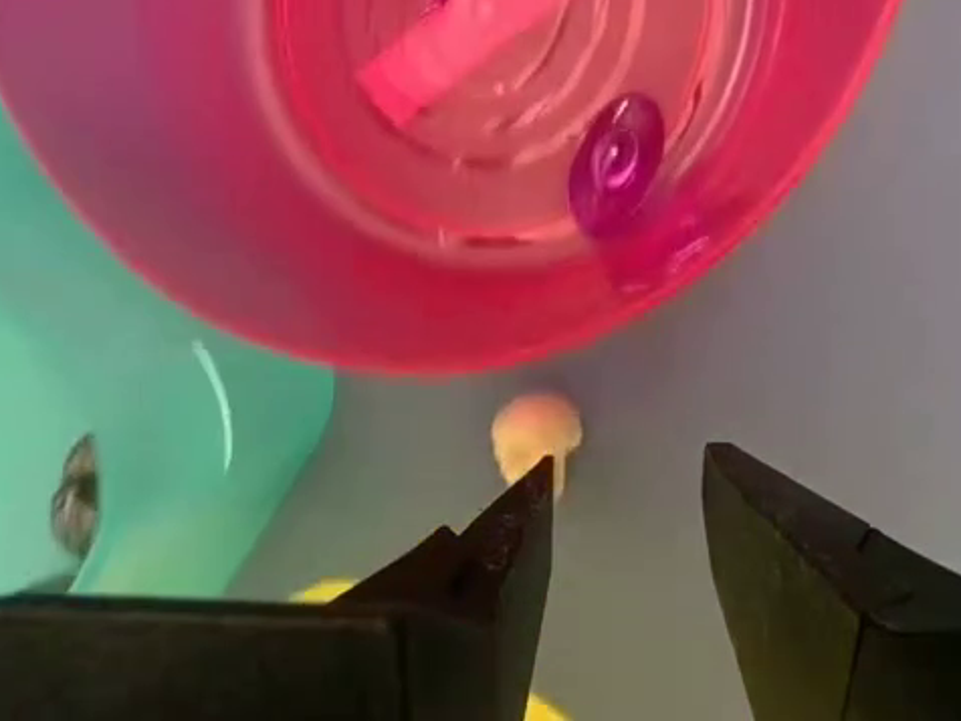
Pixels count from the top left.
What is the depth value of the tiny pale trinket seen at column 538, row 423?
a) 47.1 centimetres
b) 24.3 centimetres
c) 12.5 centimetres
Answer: c) 12.5 centimetres
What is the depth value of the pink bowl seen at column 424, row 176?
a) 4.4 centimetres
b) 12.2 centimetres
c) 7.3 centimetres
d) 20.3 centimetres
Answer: b) 12.2 centimetres
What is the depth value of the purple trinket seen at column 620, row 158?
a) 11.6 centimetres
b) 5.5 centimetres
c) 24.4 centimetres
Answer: a) 11.6 centimetres
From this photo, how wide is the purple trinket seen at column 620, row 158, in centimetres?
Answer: 1.4 centimetres
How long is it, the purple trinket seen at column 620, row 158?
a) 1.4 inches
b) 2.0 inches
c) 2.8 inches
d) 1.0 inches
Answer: d) 1.0 inches
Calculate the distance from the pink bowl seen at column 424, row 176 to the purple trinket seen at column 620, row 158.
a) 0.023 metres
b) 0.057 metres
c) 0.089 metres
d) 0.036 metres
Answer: d) 0.036 metres
